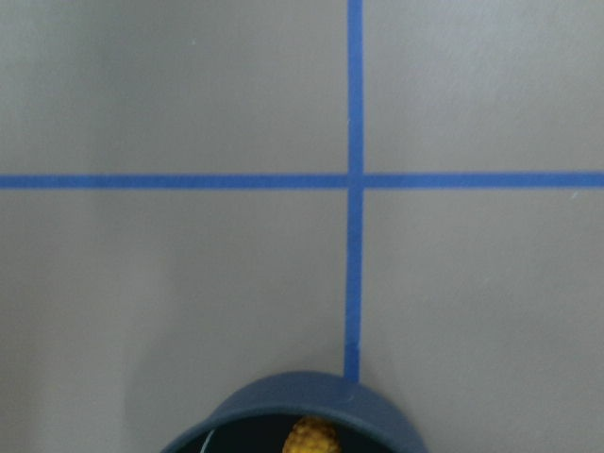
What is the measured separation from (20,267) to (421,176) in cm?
28.3

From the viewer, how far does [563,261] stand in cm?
26.6

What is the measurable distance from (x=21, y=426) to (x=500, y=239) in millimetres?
345

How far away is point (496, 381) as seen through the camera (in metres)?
0.267

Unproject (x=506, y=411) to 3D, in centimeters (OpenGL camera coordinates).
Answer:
(12.5, -11.4, -26.6)

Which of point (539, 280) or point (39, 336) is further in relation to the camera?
point (39, 336)

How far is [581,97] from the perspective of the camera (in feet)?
0.889

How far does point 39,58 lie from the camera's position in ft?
1.031

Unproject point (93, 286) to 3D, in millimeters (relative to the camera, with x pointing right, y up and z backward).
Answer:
(-143, -42, -300)

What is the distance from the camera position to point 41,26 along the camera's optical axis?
31.5cm

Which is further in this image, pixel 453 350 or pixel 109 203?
pixel 109 203

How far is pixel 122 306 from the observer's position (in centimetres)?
29.7

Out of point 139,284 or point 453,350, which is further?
point 139,284

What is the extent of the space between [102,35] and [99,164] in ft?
0.306

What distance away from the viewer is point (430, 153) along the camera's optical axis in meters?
0.279

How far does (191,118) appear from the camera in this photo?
299mm

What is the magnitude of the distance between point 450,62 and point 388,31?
0.046 m

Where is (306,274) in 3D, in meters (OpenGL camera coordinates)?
(0.003, -0.032, -0.284)

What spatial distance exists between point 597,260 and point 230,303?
9.08 inches

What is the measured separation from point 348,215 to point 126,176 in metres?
0.155

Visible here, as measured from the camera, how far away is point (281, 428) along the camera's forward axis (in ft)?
0.911
